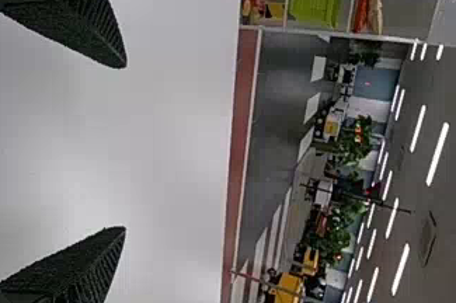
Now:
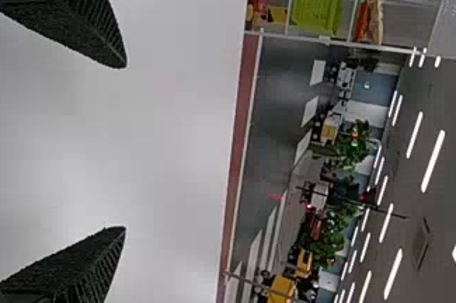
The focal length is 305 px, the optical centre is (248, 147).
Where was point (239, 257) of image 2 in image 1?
[244, 256]
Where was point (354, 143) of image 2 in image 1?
[357, 139]
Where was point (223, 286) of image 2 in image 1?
[230, 285]
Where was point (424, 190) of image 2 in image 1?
[429, 183]
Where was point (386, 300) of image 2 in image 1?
[394, 296]
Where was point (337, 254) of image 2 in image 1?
[343, 251]
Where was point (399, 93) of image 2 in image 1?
[401, 87]
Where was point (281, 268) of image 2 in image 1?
[287, 266]
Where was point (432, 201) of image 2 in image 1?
[438, 194]
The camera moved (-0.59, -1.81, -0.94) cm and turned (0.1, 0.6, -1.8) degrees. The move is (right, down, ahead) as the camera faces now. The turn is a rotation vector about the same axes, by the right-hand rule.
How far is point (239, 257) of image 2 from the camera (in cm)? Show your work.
Same point in image 1: (244, 256)
Lens distortion: small
Corrected for the turn = (244, 256) rotated by (-0.1, -0.6, 1.8) degrees = (237, 256)
Shift in x = 237 - 239 = -2 px, too small to triangulate
Depth by eye ~ 415.3 cm
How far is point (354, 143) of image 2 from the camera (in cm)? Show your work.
Same point in image 1: (357, 139)
Lens distortion: small
Corrected for the turn = (357, 139) rotated by (-0.1, -0.6, 1.8) degrees = (354, 143)
Shift in x = 354 - 354 = 0 px, too small to triangulate
Depth by eye ~ 863.1 cm
